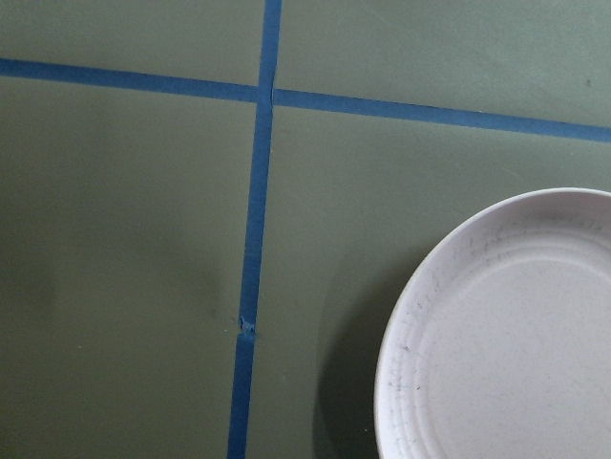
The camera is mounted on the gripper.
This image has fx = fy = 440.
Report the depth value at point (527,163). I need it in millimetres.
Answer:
roughly 277 millimetres
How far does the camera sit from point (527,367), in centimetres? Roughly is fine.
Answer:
roughly 26 centimetres
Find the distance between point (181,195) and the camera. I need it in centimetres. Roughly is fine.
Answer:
roughly 25 centimetres
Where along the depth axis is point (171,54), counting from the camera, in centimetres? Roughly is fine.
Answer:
roughly 26 centimetres
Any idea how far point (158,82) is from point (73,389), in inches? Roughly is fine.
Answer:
roughly 7 inches
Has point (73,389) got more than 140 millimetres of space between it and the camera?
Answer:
yes
